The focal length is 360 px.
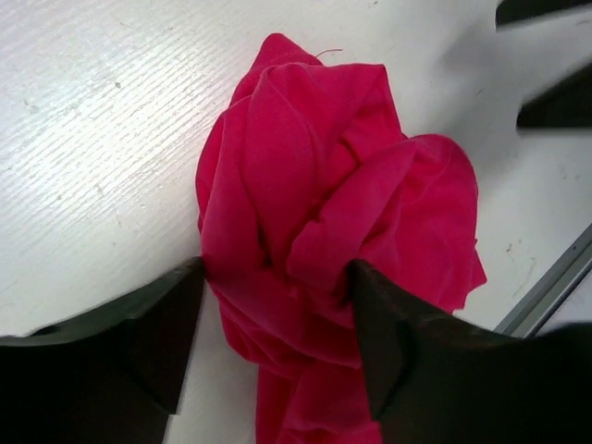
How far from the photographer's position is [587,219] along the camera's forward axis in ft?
1.00

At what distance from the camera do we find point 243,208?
0.14 m

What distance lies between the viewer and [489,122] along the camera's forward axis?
0.26 m

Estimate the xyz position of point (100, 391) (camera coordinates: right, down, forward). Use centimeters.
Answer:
(-3.7, 3.3, 7.1)

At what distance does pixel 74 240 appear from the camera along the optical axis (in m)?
0.18

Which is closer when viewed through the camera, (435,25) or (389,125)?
(389,125)

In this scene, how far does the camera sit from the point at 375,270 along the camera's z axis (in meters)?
0.13

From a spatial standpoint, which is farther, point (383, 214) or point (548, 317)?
point (548, 317)

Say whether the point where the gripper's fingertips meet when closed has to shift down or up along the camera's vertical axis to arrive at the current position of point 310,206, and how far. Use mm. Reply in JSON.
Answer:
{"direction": "up", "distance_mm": 24}

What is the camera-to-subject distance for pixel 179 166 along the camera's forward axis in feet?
0.65

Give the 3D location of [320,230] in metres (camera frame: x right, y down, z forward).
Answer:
(0.012, 0.002, 0.139)

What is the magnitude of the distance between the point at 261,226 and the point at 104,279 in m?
0.10

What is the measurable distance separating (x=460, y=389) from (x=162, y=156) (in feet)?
0.58

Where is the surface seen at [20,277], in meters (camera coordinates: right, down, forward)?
(-0.133, 0.026, 0.178)

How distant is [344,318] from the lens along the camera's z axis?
0.477 ft

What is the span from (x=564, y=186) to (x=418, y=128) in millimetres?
149

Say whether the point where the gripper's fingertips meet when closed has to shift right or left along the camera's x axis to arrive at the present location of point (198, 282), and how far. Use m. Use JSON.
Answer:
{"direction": "left", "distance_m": 0.030}

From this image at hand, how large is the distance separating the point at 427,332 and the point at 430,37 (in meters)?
0.23

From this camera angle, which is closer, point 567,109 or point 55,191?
point 567,109

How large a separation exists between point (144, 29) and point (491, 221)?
261 mm

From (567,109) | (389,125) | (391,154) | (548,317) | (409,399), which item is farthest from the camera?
(548,317)

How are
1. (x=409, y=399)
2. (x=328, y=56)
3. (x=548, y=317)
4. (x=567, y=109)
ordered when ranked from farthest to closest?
(x=548, y=317)
(x=328, y=56)
(x=567, y=109)
(x=409, y=399)

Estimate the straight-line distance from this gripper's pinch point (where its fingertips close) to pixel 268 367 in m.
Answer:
0.06

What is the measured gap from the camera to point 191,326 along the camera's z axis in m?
0.13

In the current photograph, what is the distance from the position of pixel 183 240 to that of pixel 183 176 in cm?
3.5

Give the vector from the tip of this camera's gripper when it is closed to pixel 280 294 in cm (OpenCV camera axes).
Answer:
(0.2, 1.0, -0.7)

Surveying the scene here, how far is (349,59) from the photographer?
0.22 meters
